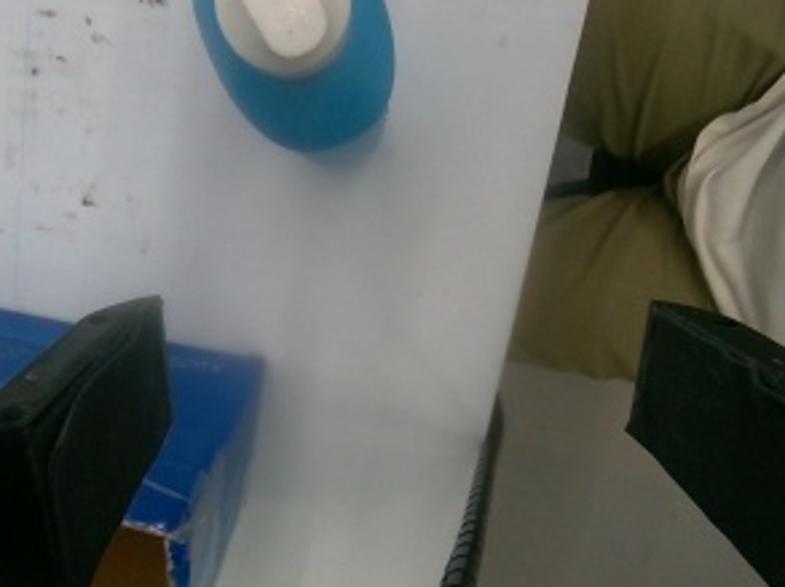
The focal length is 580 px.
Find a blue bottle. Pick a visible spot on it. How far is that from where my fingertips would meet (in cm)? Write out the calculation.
Where the fingertips would meet: at (396, 320), depth ≈ 11.2 cm
Blue bottle: at (293, 20), depth ≈ 12.9 cm
Ahead = object depth − fingertip depth = 12.9 − 11.2 = 1.7 cm
Right of the fingertips ≈ -2.1 cm
Down from the fingertips ≈ -6.6 cm
Total distance = √(ahead² + right² + down²) = √(1.7² + (-2.1)² + (-6.6)²) = 7.1 cm
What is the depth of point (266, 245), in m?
0.34
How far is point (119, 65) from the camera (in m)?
0.32
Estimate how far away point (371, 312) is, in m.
0.34
